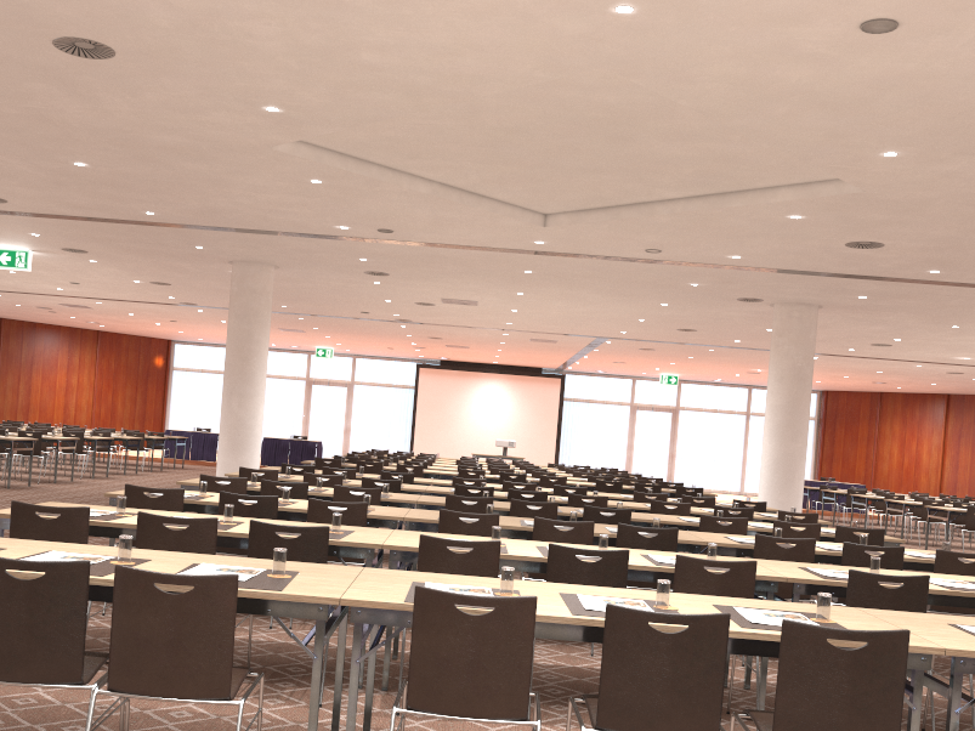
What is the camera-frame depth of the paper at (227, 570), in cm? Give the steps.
Edge pixels: (180, 571), (264, 571)
Physical span parallel to the image plane ≈ 35.0 cm
Span in the image = 264 − 180 = 84 px
Focal length ≈ 1080 px
Distance = focal length × physical span / span in the image = 1080 × 35.0 / 84 = 450.0 cm
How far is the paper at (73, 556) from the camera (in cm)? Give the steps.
Edge pixels: (22, 556), (106, 560)
Physical span parallel to the image plane ≈ 35.3 cm
Span in the image = √((106 − 22)² + (560 − 556)²) = 84 px
Distance = focal length × physical span / span in the image = 1080 × 35.3 / 84 = 453.9 cm
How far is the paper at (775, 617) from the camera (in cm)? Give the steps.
Edge pixels: (740, 615), (816, 622)
Physical span parallel to the image plane ≈ 31.3 cm
Span in the image = √((816 − 740)² + (622 − 615)²) = 76 px
Distance = focal length × physical span / span in the image = 1080 × 31.3 / 76 = 444.8 cm
